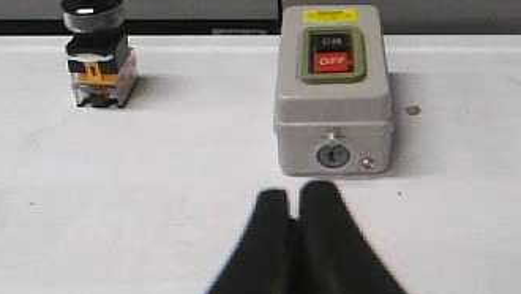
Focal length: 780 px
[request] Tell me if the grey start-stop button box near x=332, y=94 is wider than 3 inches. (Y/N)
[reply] N.
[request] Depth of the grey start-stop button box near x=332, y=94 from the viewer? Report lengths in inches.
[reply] 14.8
